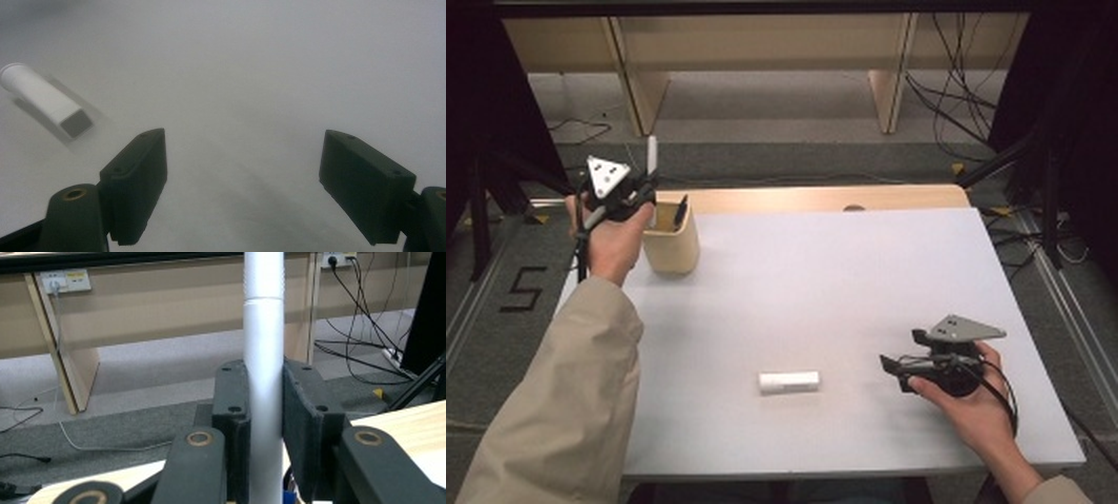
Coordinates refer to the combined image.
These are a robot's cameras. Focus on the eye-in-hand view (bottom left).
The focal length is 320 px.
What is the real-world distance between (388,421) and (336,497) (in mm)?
417

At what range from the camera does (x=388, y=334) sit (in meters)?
1.852

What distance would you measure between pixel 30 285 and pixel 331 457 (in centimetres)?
156.7

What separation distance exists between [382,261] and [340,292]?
238 mm

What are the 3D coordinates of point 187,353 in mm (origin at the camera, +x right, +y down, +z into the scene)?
(-241, -164, 2212)

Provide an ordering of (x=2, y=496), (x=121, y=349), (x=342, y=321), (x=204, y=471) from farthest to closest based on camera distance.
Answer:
1. (x=121, y=349)
2. (x=342, y=321)
3. (x=2, y=496)
4. (x=204, y=471)

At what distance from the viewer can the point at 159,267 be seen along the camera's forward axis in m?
1.416

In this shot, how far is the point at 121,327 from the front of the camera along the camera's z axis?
1539mm

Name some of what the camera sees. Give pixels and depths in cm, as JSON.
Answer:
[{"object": "white pen", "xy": [264, 321], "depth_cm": 10.3}]

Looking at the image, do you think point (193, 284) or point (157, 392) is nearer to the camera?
point (193, 284)

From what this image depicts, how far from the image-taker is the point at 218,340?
2.363 meters

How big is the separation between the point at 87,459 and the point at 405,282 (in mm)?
1729

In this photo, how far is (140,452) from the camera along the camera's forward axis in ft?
4.703

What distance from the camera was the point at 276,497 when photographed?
0.368ft

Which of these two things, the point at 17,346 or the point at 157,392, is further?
the point at 157,392

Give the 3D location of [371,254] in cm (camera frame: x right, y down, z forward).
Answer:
(70.8, -58.8, 147.9)

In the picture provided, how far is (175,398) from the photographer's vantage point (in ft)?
5.781

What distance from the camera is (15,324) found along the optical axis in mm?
1457
